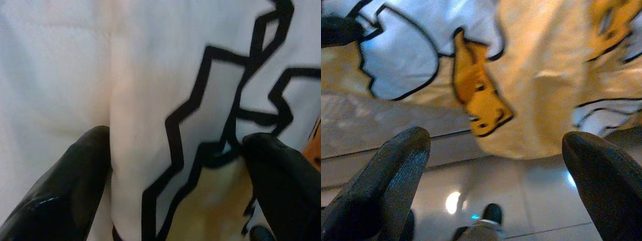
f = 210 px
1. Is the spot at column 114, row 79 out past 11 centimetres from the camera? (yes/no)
no
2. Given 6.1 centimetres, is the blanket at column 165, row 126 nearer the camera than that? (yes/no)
no
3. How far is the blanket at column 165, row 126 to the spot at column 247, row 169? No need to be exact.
approximately 5 centimetres
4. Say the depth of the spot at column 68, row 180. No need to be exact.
approximately 6 centimetres
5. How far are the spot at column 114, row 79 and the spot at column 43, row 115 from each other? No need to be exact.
approximately 5 centimetres
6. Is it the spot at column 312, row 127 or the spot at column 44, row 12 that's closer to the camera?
the spot at column 44, row 12
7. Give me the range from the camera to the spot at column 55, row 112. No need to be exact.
approximately 9 centimetres
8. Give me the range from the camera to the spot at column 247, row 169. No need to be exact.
approximately 10 centimetres
